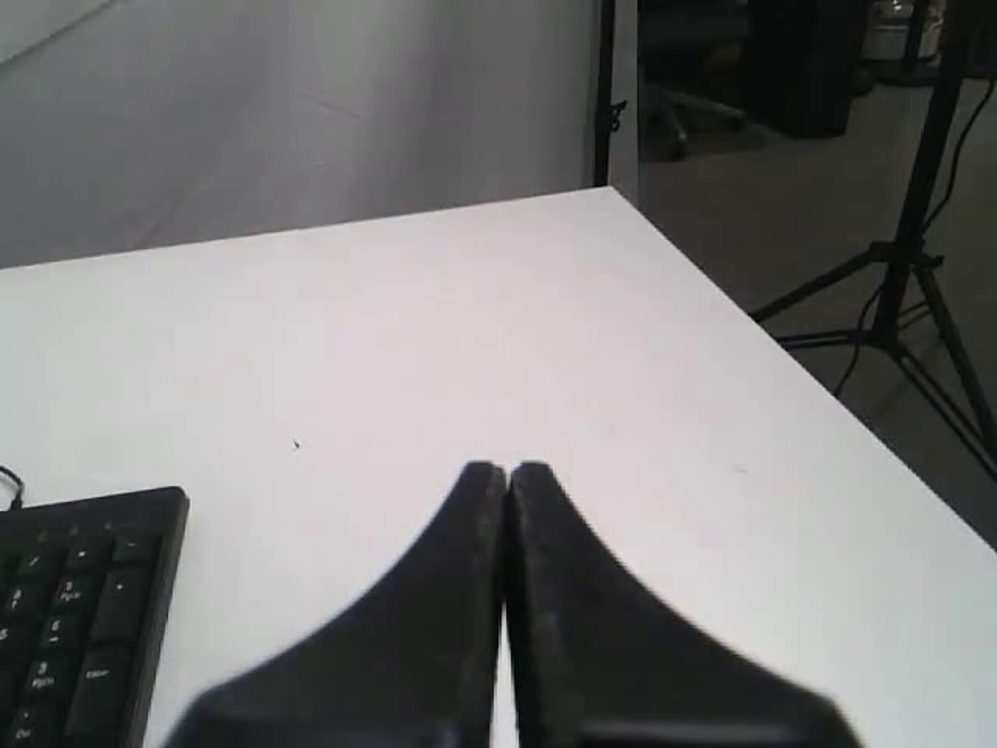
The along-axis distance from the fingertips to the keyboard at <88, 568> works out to 18 centimeters.
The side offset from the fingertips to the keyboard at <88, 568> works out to 17 centimeters to the left.
